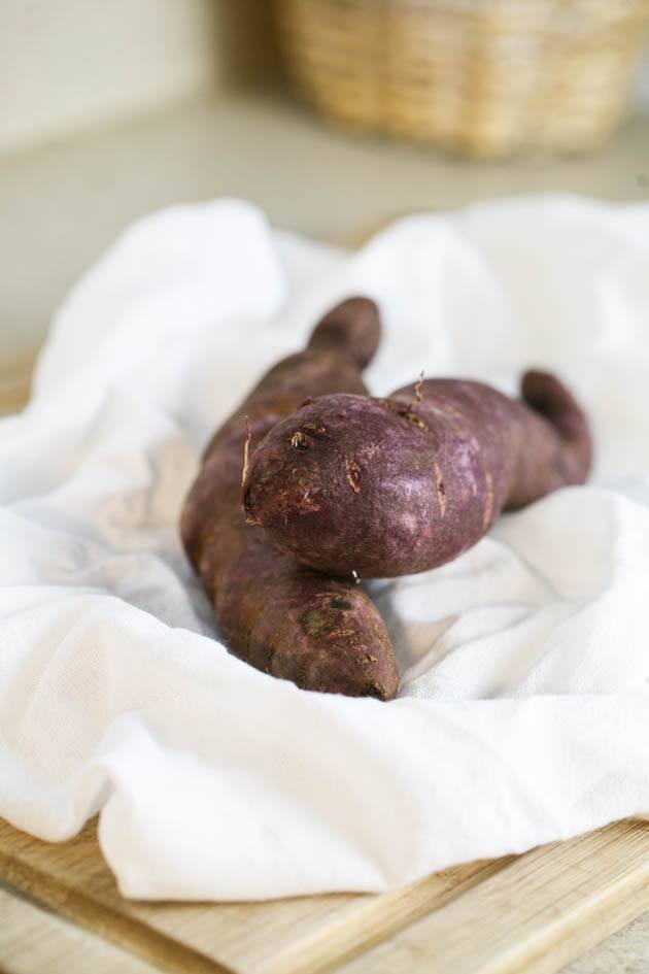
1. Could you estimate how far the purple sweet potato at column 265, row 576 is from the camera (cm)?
about 66.6 cm
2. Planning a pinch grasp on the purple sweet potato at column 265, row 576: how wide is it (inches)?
about 2.3 in
